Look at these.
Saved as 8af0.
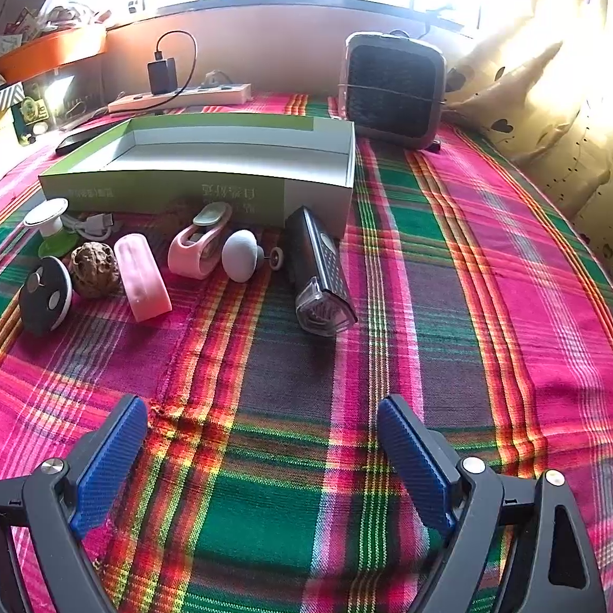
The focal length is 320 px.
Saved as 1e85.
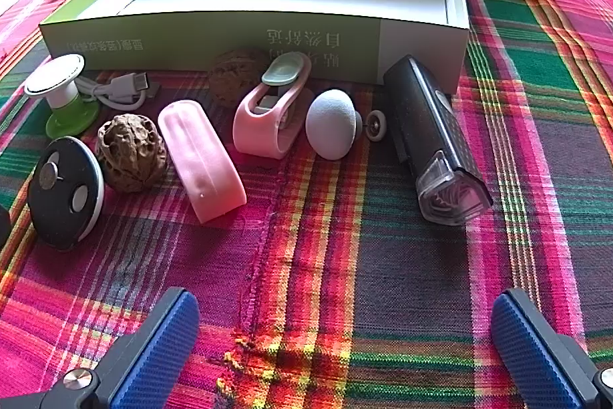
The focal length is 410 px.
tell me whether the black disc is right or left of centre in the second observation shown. left
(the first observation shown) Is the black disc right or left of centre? left
